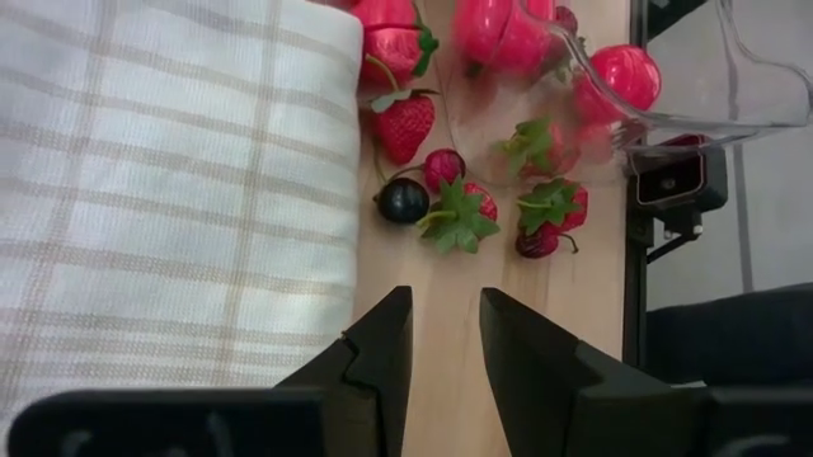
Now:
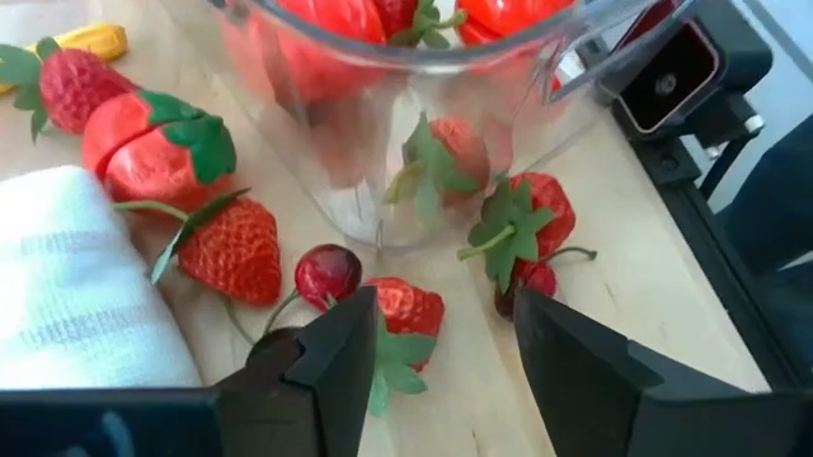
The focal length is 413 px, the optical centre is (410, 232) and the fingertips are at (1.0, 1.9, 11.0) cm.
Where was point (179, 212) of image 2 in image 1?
[394, 81]
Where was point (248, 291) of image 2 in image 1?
[402, 149]
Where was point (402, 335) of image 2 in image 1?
[480, 219]
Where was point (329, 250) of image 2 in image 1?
[454, 155]
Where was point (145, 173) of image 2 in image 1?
[393, 49]
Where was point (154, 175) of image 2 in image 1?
[397, 53]
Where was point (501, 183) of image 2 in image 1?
[557, 178]
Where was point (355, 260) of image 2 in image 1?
[463, 169]
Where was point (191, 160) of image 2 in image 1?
[418, 58]
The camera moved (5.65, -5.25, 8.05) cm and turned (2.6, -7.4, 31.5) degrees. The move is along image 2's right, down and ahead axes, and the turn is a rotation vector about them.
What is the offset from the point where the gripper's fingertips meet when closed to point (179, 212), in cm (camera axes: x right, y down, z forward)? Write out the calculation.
Match in image 1: (394, 81)
Lens distortion: small
Without the rotation = (394, 81) rotated by (-2.6, 7.4, -31.5) degrees = (375, 118)
Disparity in x = 375 - 179 = 196 px
Pixels from centre = 375 - 410 = -35 px
Depth = (focal length × move right - pixels from centre × move ahead) / disparity = (413 × 5.65 - (-35) × 8.05) / 196 = (2333.45 - (-281.75)) / 196 = 2615.2 / 196 = 13.3 cm
Right of the camera = (x - centre x) × depth / focal length = (179 - 410) × 13.3 / 413 = -7.4 cm
Down from the camera = (y - centre y) × depth / focal length = (212 - 232) × 13.3 / 413 = -0.6 cm
Offset = (right, down, depth) - fingertips = (-7.4, -0.6, 13.3) - (1.0, 1.9, 11.0) = (-8.4, -2.5, 2.3) cm
Would the fingertips close on that exact spot? no
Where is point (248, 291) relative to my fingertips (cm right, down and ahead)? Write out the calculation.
Match in image 1: (402, 149)
Lens distortion: small
Without the rotation = (402, 149) rotated by (-2.6, 7.4, -31.5) degrees = (416, 170)
Disparity in x = 416 - 248 = 168 px
Pixels from centre = 416 - 410 = 6 px
Depth = (focal length × move right - pixels from centre × move ahead) / disparity = (413 × 5.65 - 6 × 8.05) / 168 = (2333.45 - 48.3) / 168 = 2285.15 / 168 = 13.6 cm
Right of the camera = (x - centre x) × depth / focal length = (248 - 410) × 13.6 / 413 = -5.3 cm
Down from the camera = (y - centre y) × depth / focal length = (291 - 232) × 13.6 / 413 = 1.9 cm
Offset = (right, down, depth) - fingertips = (-5.3, 1.9, 13.6) - (1.0, 1.9, 11.0) = (-6.3, 0.0, 2.6) cm
Would the fingertips close on that exact spot? no
